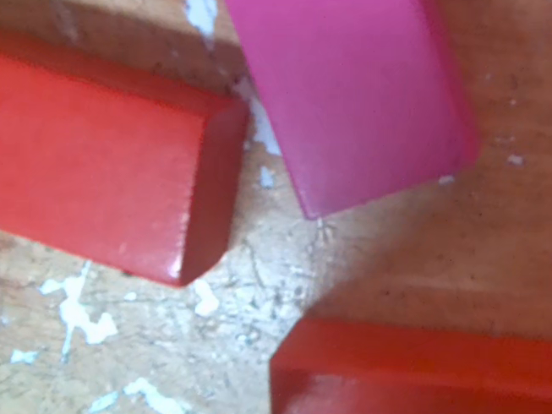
Prompt: Which has more distance from the camera: pixel column 401, row 29 or pixel column 226, row 129?
1: pixel column 226, row 129
2: pixel column 401, row 29
Response: 1

